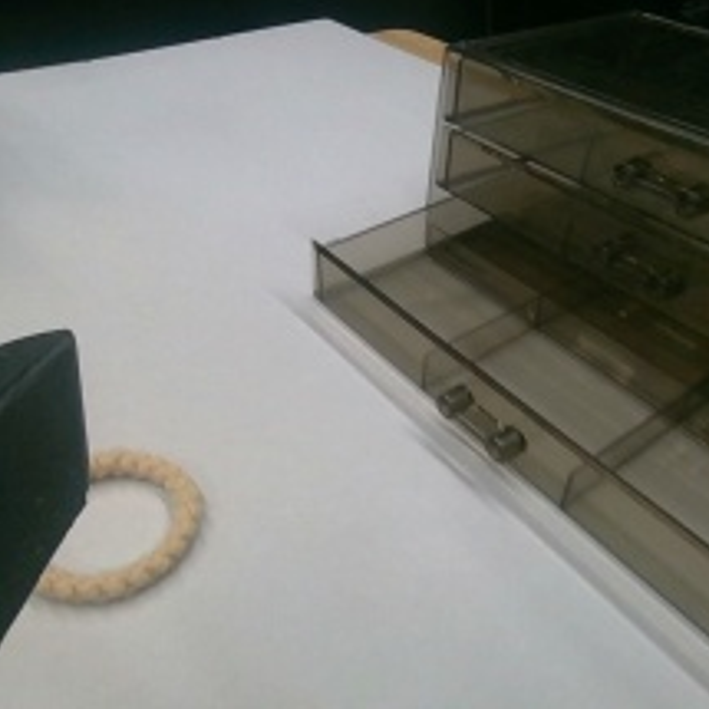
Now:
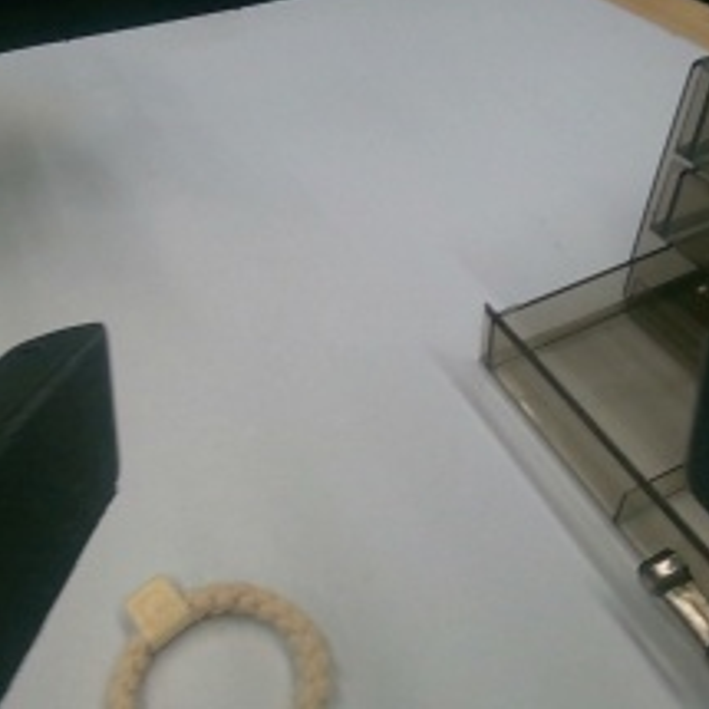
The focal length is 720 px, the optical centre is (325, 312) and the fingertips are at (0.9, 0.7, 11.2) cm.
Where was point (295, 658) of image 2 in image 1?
[169, 499]
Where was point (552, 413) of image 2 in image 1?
[370, 320]
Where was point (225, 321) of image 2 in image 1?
[92, 284]
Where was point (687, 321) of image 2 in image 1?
[476, 259]
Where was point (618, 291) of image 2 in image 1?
[421, 237]
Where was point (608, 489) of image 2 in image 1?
[414, 363]
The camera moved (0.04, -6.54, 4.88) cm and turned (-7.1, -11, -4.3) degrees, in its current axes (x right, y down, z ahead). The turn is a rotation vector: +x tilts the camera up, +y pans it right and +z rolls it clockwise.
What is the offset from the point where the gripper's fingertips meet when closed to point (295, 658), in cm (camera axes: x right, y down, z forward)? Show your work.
Same point in image 1: (169, 499)
Lens distortion: small
Corrected for the turn = (169, 499) rotated by (7.1, 11, 4.3) degrees = (302, 396)
Disparity in y = 396 - 658 = -262 px
Pixels from centre = 396 - 312 = 84 px
Depth = (focal length * move down - pixels from centre * move ahead) / disparity = (720 * (-6.54) - 84 * 4.88) / (-262) = (-4708.8 - 409.92) / (-262) = -5118.72 / (-262) = 19.5 cm
Right of the camera = (x - centre x) * depth / focal length = (295 - 325) * 19.5 / 720 = -0.8 cm
Down from the camera = (y - centre y) * depth / focal length = (658 - 312) * 19.5 / 720 = 9.4 cm
From the fingertips = (right, down, depth) - fingertips = (-0.8, 9.4, 19.5) - (0.9, 0.7, 11.2) = (-1.7, 8.7, 8.3) cm
Would the fingertips close on that exact spot? no
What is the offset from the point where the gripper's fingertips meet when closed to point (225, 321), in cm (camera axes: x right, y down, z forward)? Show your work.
Same point in image 1: (92, 284)
Lens distortion: small
Corrected for the turn = (92, 284) rotated by (7.1, 11, 4.3) degrees = (241, 185)
Disparity in y = 185 - 321 = -136 px
Pixels from centre = 185 - 312 = -127 px
Depth = (focal length * move down - pixels from centre * move ahead) / disparity = (720 * (-6.54) - (-127) * 4.88) / (-136) = (-4708.8 - (-619.76)) / (-136) = -4089.04 / (-136) = 30.1 cm
Right of the camera = (x - centre x) * depth / focal length = (225 - 325) * 30.1 / 720 = -4.2 cm
Down from the camera = (y - centre y) * depth / focal length = (321 - 312) * 30.1 / 720 = 0.4 cm
From the fingertips = (right, down, depth) - fingertips = (-4.2, 0.4, 30.1) - (0.9, 0.7, 11.2) = (-5.1, -0.3, 18.9) cm
Would the fingertips close on that exact spot? no
